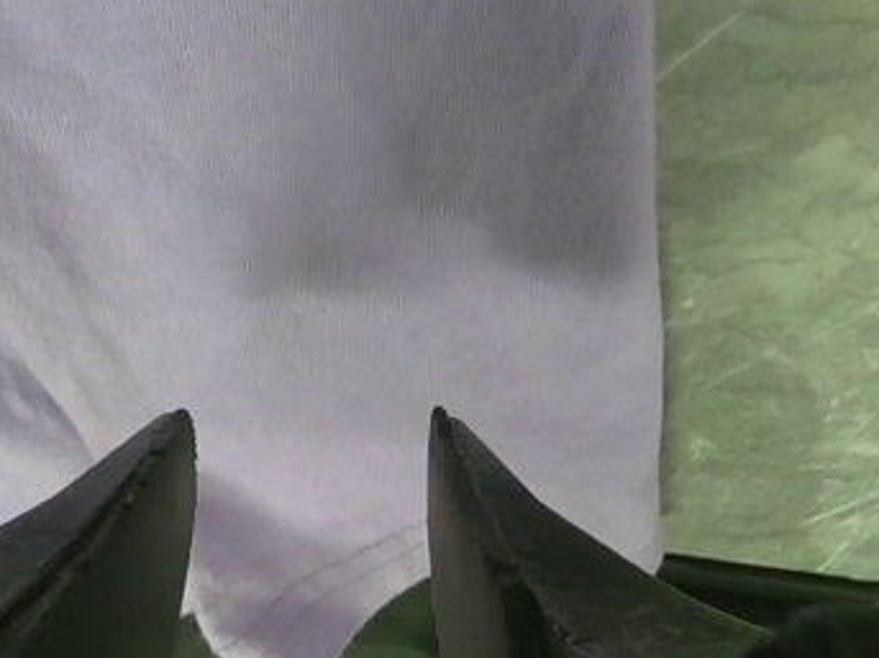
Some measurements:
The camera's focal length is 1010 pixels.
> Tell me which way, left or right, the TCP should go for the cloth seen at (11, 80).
left
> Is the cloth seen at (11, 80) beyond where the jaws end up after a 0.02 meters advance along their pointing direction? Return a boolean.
True
